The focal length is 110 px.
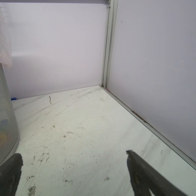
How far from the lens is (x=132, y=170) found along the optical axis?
0.310 feet

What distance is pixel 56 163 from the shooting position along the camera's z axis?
0.254 metres

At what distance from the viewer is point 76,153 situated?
0.283 metres

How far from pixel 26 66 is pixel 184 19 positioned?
54.5cm

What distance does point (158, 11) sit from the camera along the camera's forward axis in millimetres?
371

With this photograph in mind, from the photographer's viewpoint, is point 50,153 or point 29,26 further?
point 29,26

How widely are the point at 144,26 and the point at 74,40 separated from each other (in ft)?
0.906

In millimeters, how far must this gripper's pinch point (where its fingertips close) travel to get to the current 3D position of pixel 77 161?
202

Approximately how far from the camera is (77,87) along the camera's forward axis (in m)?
0.621

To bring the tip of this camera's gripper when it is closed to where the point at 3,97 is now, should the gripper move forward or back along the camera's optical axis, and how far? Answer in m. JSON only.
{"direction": "forward", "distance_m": 0.106}

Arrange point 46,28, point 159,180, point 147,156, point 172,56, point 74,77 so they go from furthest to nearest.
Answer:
point 74,77 → point 46,28 → point 172,56 → point 147,156 → point 159,180

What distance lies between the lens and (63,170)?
0.803ft

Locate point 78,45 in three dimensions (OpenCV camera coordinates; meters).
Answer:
(-0.097, -0.236, 0.519)

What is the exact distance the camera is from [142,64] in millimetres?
452

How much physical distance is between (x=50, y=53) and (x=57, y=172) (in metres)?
0.438

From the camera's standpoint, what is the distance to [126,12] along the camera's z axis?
468mm

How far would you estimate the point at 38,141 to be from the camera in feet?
0.960

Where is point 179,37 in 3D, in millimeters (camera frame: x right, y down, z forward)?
(206, -149, 344)

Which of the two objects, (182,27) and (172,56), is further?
(172,56)

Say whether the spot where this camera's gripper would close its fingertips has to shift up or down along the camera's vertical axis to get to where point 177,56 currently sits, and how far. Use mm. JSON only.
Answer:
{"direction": "up", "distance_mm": 155}

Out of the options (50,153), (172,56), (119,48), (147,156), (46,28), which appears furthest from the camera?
(119,48)

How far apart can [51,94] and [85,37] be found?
1.002ft

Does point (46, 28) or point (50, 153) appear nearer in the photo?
point (50, 153)

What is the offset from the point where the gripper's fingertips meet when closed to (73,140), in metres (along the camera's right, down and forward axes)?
(-0.050, 0.068, 0.221)

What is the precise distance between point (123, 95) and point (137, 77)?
122 mm

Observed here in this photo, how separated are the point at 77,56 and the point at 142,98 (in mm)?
340

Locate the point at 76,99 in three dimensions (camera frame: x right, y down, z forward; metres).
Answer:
(-0.101, 0.007, 0.494)
